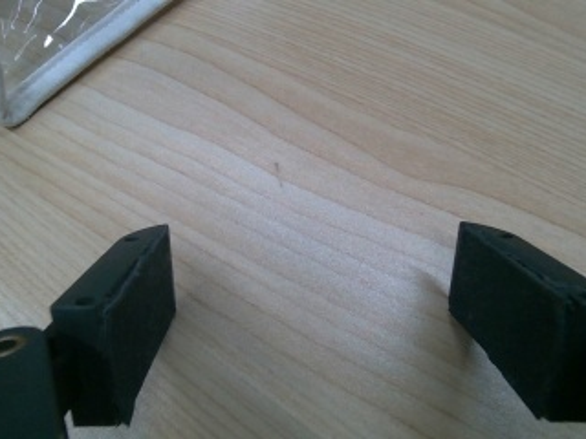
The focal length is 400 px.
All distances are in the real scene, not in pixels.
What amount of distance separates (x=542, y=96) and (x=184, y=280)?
138mm

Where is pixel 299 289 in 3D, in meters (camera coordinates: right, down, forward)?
(0.002, 0.019, 0.106)

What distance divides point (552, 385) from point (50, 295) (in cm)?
11.2

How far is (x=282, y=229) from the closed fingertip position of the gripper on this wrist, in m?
0.008

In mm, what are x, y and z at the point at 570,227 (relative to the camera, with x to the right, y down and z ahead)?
(80, 2, 118)

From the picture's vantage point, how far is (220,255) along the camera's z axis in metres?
0.110

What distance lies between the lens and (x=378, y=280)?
108 millimetres

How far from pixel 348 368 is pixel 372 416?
0.011 metres

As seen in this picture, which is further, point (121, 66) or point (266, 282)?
point (121, 66)

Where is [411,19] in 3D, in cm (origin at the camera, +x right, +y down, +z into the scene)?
(4.8, -8.2, 16.4)

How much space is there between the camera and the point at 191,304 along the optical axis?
103 millimetres

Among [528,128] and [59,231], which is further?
[528,128]

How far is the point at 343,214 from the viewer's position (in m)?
0.118

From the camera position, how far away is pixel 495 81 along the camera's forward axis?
14.7 centimetres

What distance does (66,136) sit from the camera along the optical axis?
129 millimetres

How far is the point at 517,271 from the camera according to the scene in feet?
0.225

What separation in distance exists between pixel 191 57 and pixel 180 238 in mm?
77

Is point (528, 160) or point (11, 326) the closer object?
point (11, 326)

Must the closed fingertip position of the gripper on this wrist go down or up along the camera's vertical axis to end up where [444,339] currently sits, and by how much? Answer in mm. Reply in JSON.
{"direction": "down", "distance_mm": 24}

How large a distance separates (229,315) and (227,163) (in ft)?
0.160

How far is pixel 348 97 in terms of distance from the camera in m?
0.141

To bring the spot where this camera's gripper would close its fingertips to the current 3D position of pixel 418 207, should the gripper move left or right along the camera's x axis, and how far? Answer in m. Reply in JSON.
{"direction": "right", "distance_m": 0.033}

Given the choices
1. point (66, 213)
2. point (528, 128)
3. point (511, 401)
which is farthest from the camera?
point (528, 128)

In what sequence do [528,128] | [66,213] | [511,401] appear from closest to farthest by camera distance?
[511,401] < [66,213] < [528,128]

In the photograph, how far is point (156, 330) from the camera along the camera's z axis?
0.259ft

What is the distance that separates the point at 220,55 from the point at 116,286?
11.3 cm

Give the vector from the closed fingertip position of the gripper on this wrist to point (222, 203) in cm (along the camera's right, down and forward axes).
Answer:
(-2.5, -1.1, 0.6)
